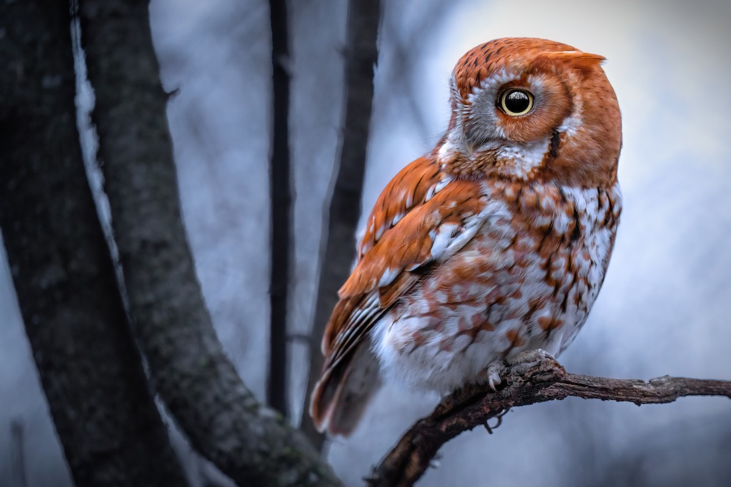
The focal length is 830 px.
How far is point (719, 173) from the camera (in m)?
0.456
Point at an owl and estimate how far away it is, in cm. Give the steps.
Pixel: (482, 234)
Edges: (348, 432), (599, 55)
Apparent size = √((599 - 348)² + (432 - 55)²) = 453 px
True size ≈ 20.5 cm
Depth = focal length · true size / apparent size = 830 · 20.5 / 453 = 37.6 cm
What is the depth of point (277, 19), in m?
0.451
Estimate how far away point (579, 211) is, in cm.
37.0
